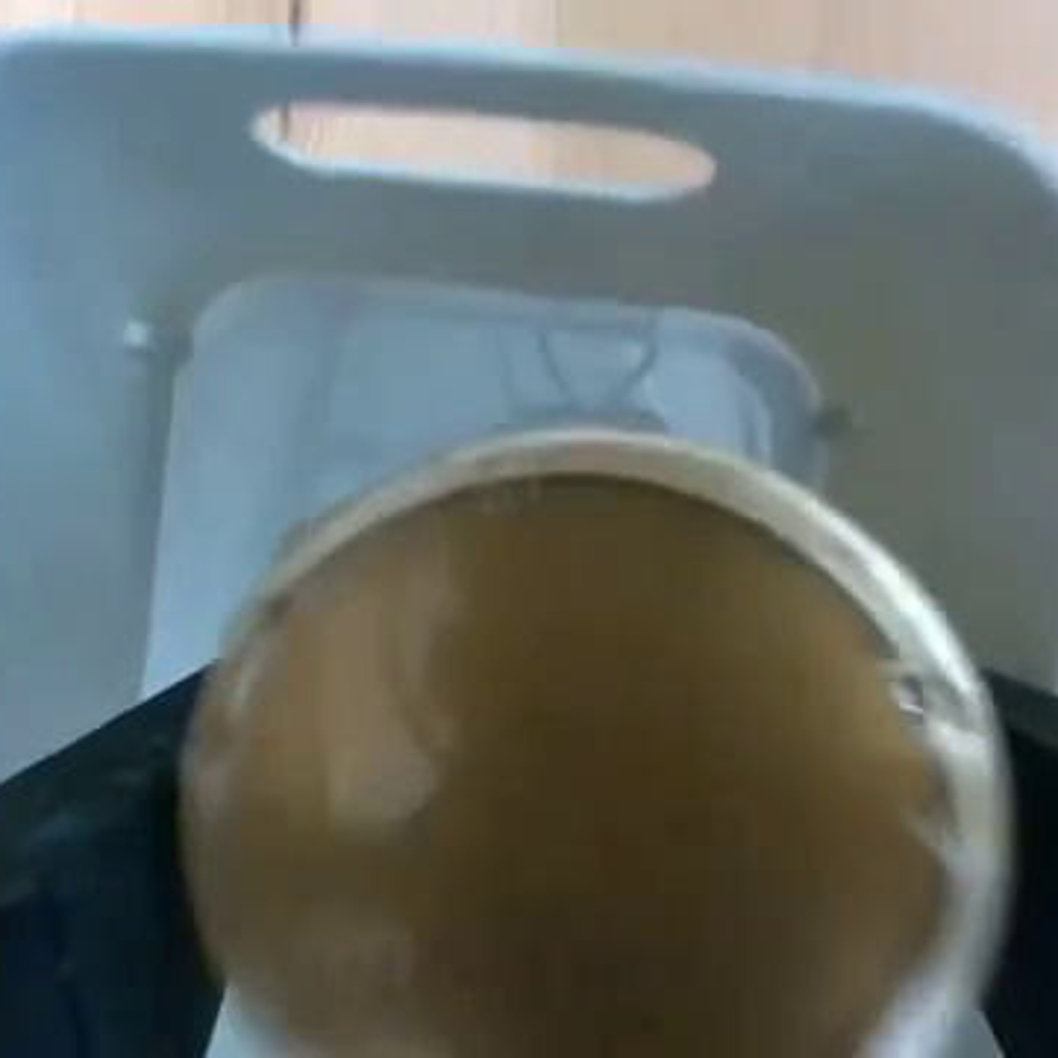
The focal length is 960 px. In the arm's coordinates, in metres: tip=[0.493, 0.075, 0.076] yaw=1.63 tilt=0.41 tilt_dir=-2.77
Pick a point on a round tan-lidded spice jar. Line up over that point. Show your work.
Round tan-lidded spice jar: pixel (598, 747)
Going straight down, the gripper lands at: (568, 690)
Offset right in the image ≈ 0.003 m
Offset up in the image ≈ 0.002 m
Image right, in the arm's axes = (cos(yaw), sin(yaw)) = (cos(1.63), sin(1.63)) = (-0.059, 0.998)
Image up, in the arm's axes = (-sin(yaw), cos(yaw)) = (-0.998, -0.059)
Move = offset right × image right + offset up × image up = 0.003 × (-0.059, 0.998) + 0.002 × (-0.998, -0.059) = (-0.002, 0.003) m
Goal = tip + move = (0.493, 0.075) + (-0.002, 0.003) = (0.491, 0.078) m
Distance to move = √((-0.002)² + 0.003²) = 0.004 m
Lined up before the move (within 0.02 m)? 0.004 < 0.02, so yes
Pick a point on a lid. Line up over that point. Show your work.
Lid: pixel (271, 733)
Going straight down, the gripper lands at: (568, 690)
Offset right in the image ≈ -0.021 m
Offset up in the image ≈ 0.002 m
Image right, in the arm's axes = (cos(yaw), sin(yaw)) = (cos(1.63), sin(1.63)) = (-0.059, 0.998)
Image up, in the arm's axes = (-sin(yaw), cos(yaw)) = (-0.998, -0.059)
Move = offset right × image right + offset up × image up = -0.021 × (-0.059, 0.998) + 0.002 × (-0.998, -0.059) = (-0.001, -0.021) m
Goal = tip + move = (0.493, 0.075) + (-0.001, -0.021) = (0.492, 0.054) m
Distance to move = √((-0.001)² + (-0.021)²) = 0.021 m
Lined up before the move (within 0.02 m)? 0.021 ≥ 0.02, so no
